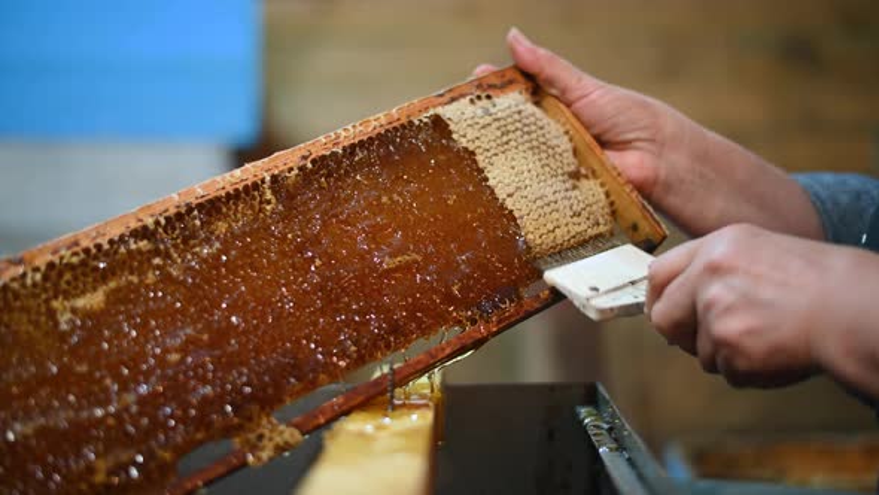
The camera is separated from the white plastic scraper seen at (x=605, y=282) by 28.0 inches.
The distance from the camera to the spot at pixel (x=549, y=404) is 30.1 inches.
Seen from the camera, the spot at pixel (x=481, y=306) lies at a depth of 29.3 inches.
